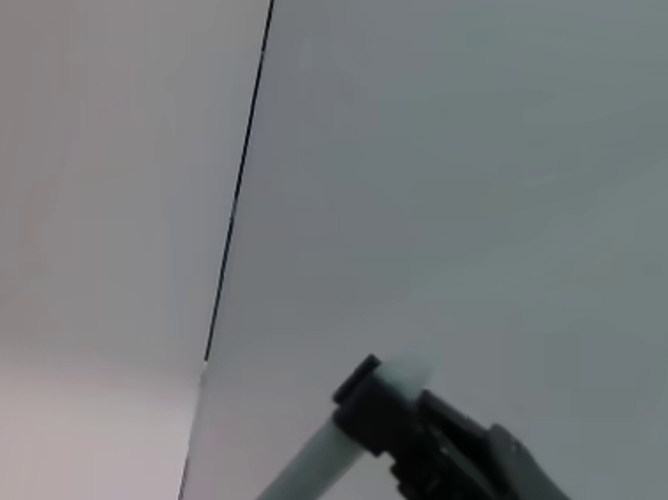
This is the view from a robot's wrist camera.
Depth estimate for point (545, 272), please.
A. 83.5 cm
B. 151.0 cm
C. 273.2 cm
A
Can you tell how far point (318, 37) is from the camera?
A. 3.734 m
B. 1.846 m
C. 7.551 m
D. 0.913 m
D
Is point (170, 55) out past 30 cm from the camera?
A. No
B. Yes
B
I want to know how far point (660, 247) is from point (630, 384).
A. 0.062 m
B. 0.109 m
B
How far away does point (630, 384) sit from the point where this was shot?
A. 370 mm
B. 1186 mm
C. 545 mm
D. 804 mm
D
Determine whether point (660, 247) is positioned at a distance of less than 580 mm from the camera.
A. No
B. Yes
A
